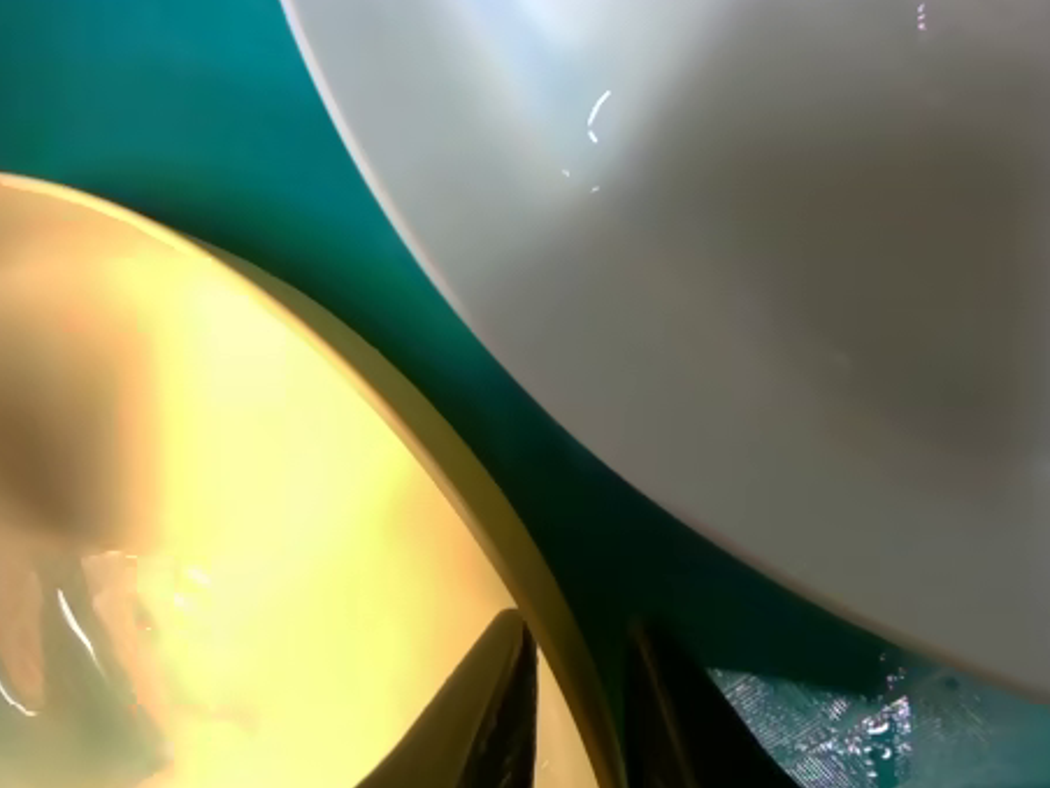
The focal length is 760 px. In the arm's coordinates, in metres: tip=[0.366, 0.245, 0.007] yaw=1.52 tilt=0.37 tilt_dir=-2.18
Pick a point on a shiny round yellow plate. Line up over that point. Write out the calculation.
Shiny round yellow plate: pixel (117, 473)
Where the gripper would land: (574, 652)
Gap right in the picture ≈ -0.081 m
Gap up in the picture ≈ 0.012 m
Picture right, in the arm's axes = (cos(yaw), sin(yaw)) = (cos(1.52), sin(1.52)) = (0.051, 0.999)
Picture up, in the arm's axes = (-sin(yaw), cos(yaw)) = (-0.999, 0.051)
Move = gap right * picture right + gap up * picture up = -0.081 * (0.051, 0.999) + 0.012 * (-0.999, 0.051) = (-0.016, -0.080) m
Target = tip + move = (0.366, 0.245) + (-0.016, -0.080) = (0.350, 0.165) m
Length of the move = sqrt((-0.016)^2 + (-0.080)^2) = 0.082 m
Lined up to begin with (within 0.02 m)? 0.082 >= 0.02, so no
